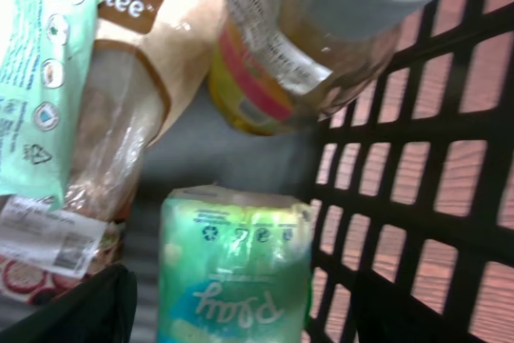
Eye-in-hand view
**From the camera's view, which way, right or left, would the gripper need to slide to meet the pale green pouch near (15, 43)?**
left

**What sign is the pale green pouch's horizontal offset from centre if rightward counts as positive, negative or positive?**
negative

